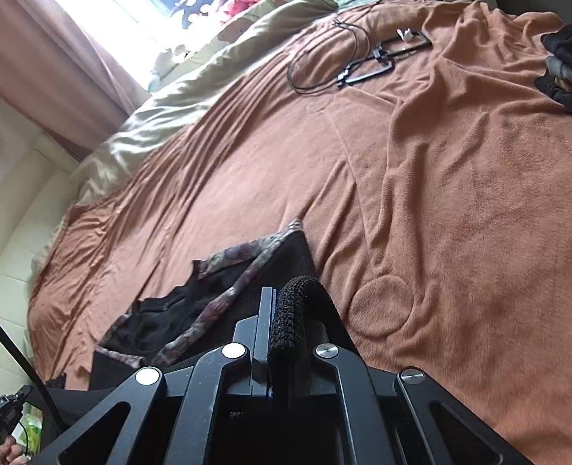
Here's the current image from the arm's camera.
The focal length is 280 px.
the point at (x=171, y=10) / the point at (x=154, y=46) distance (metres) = 0.27
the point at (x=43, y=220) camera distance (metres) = 1.13
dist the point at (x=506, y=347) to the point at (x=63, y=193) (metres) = 1.96
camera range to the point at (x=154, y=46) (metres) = 1.34
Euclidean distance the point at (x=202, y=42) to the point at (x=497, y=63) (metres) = 1.56
